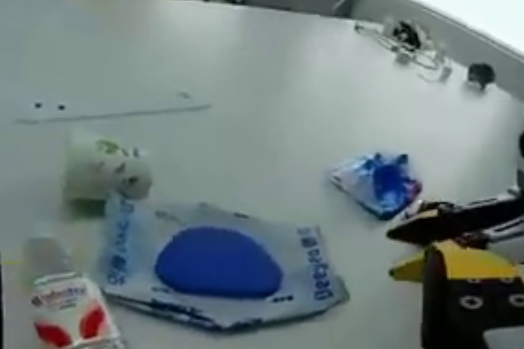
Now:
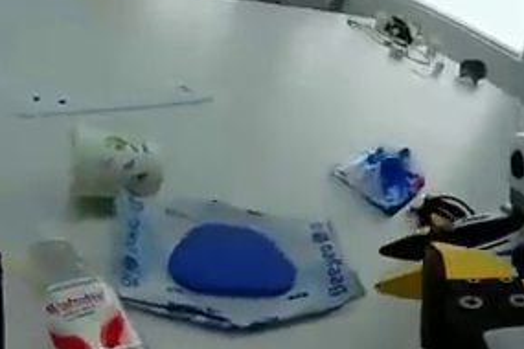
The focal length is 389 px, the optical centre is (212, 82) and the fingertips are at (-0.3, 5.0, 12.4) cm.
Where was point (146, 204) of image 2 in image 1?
[136, 207]
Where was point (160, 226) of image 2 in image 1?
[150, 228]
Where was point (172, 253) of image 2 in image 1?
[160, 254]
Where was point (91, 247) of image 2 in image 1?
[79, 245]
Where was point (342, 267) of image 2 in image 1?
[329, 271]
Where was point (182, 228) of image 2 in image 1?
[171, 230]
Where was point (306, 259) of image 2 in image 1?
[292, 263]
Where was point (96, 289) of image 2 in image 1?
[79, 283]
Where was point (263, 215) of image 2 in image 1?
[251, 219]
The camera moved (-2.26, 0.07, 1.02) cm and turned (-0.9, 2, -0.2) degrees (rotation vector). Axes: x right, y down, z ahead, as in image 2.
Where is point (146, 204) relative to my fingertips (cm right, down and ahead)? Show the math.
Same point in image 1: (136, 207)
Lens distortion: small
Without the rotation = (136, 207) rotated by (0.9, -2, 0.2) degrees = (122, 201)
Disparity in x = 122 - 146 = -24 px
Pixels from centre = 122 - 212 = -90 px
Depth = (focal length * move right - pixels from centre * move ahead) / disparity = (389 * (-2.26) - (-90) * 1.02) / (-24) = (-879.14 - (-91.8)) / (-24) = -787.34 / (-24) = 32.8 cm
Right of the camera: about -5.9 cm
Down from the camera: about 10.8 cm
From the fingertips = (right, down, depth) - fingertips = (-5.9, 10.8, 32.8) - (-0.3, 5.0, 12.4) = (-5.6, 5.8, 20.4) cm
Between the fingers? no
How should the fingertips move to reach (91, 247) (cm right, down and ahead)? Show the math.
Same point in image 1: (79, 245)
Lens distortion: too large to triangulate
Depth: about 29.1 cm
Right of the camera: about -10.1 cm
Down from the camera: about 13.7 cm
From the fingertips = (right, down, depth) - fingertips = (-10.1, 13.7, 29.1) - (-0.3, 5.0, 12.4) = (-9.8, 8.7, 16.7) cm
Between the fingers? no
